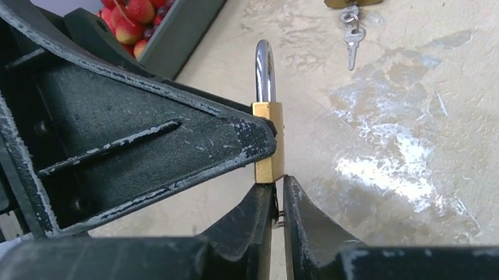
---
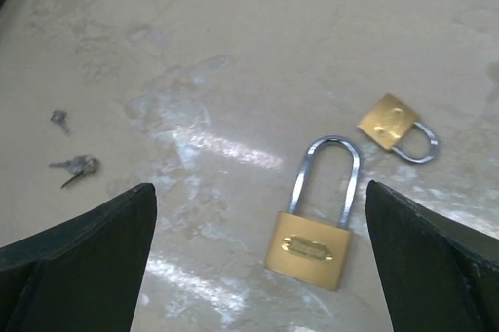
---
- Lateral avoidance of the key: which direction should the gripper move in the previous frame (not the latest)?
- left
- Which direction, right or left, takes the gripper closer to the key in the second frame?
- left
